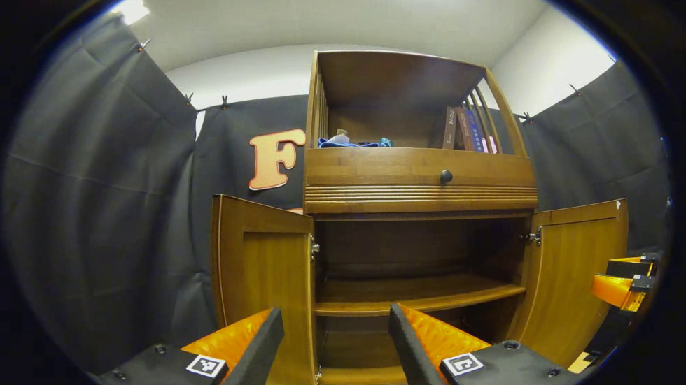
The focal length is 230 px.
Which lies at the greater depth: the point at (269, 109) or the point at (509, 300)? point at (269, 109)
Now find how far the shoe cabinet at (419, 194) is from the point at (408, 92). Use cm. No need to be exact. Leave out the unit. 61
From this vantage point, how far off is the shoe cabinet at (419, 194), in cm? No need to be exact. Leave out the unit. 44
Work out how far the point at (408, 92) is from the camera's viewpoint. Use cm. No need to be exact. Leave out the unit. 81
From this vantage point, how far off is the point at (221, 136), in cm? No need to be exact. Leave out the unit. 107
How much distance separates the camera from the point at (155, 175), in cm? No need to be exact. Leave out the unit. 69
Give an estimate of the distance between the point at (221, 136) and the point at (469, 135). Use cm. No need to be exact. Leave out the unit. 118
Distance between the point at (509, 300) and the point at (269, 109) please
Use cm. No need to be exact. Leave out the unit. 144
